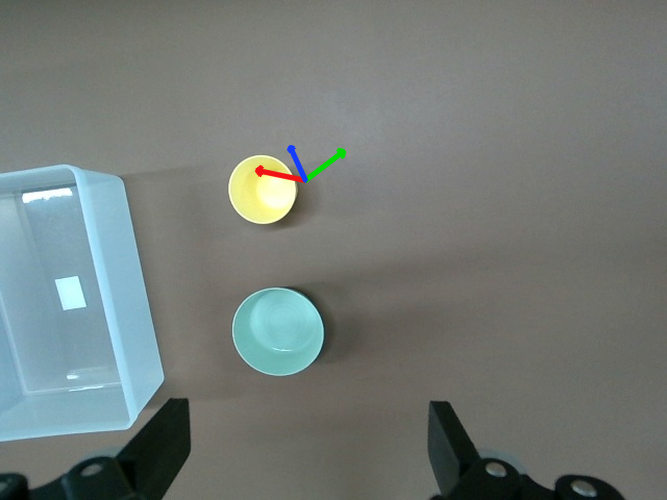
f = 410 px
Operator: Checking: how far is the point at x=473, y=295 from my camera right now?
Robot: 548 millimeters.
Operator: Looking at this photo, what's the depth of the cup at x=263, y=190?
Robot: 525 millimeters.
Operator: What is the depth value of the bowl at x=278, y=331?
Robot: 571 millimeters.
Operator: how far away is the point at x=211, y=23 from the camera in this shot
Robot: 498 millimeters.
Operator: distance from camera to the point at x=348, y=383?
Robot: 583 millimeters.
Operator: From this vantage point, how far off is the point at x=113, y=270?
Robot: 488 millimeters.
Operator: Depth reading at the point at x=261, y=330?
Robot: 570 millimeters.
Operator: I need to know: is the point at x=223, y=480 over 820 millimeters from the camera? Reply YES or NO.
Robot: NO.
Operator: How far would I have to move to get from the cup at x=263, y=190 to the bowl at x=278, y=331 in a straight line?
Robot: 199 millimeters.
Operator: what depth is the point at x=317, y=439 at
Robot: 603 millimeters.
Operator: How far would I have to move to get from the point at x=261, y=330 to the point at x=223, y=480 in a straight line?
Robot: 262 millimeters.
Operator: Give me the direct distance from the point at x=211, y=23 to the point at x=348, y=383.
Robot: 512 millimeters.
